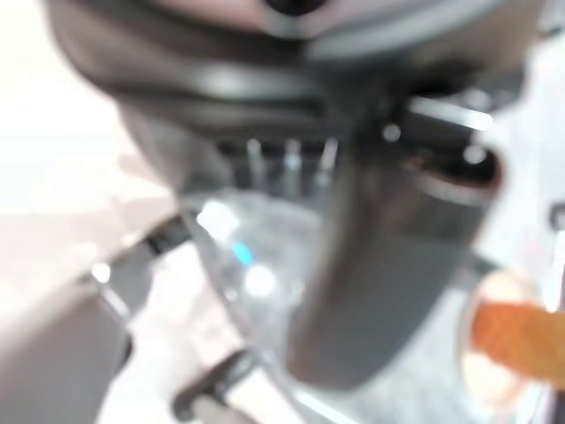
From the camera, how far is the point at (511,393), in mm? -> Depth: 341 millimetres.
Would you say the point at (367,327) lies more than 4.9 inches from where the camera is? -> no
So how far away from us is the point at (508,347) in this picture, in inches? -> The camera is 11.8 inches from the point at (508,347).
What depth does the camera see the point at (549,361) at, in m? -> I'd say 0.268 metres.
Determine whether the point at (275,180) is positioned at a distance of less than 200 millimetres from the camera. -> yes
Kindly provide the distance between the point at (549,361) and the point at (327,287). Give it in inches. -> Around 13.4 inches, point to point.
